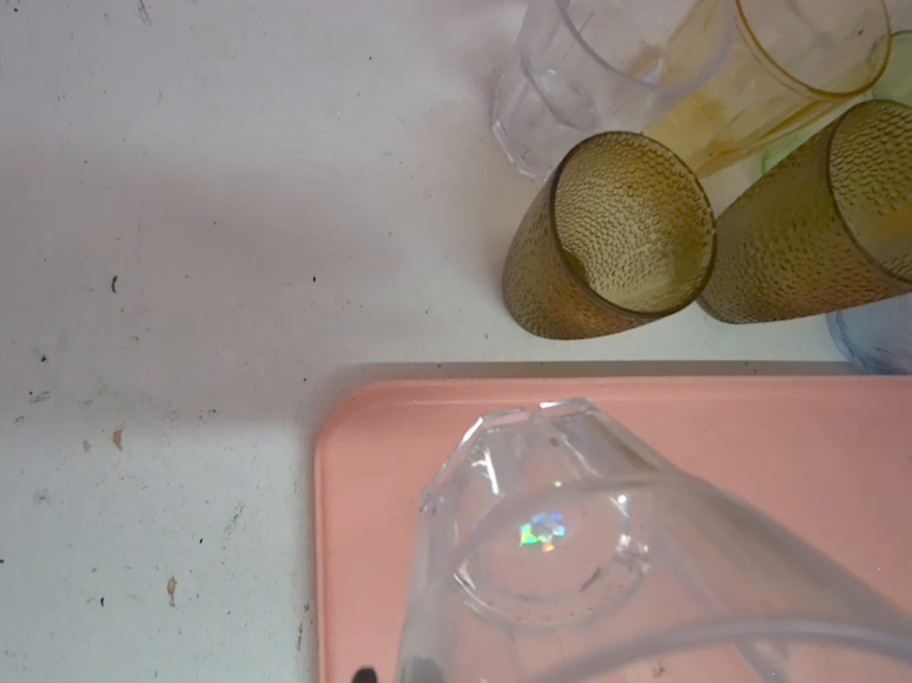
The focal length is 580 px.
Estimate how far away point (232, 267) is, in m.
0.270
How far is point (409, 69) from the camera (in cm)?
31.1
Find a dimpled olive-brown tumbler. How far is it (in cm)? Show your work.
Location: (831, 236)
Endpoints: (808, 140), (854, 306)
Size in the image = sqrt((854 - 808)^2 + (306 - 140)^2) = 172 px
Physical size ≈ 7.0 cm
Distance = focal length * physical size / size in the image = 580 * 7.0 / 172 = 23.6 cm
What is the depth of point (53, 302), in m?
0.250
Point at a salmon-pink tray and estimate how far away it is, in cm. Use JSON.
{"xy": [853, 456], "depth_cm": 32.1}
